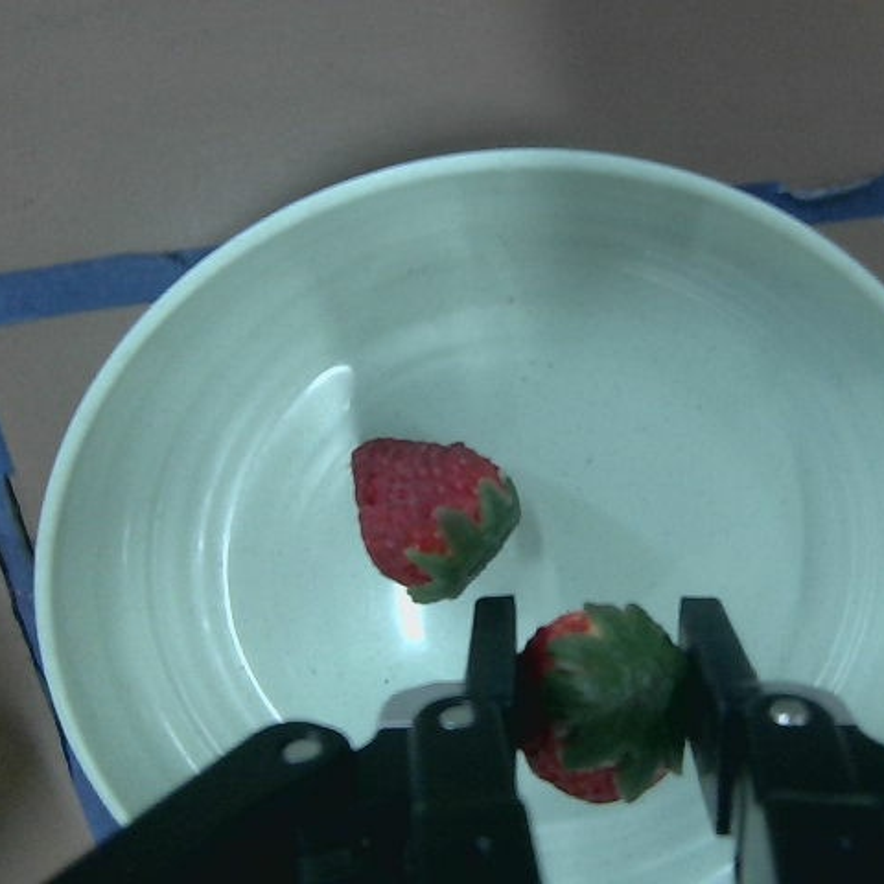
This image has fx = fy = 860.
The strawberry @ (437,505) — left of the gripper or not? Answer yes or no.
yes

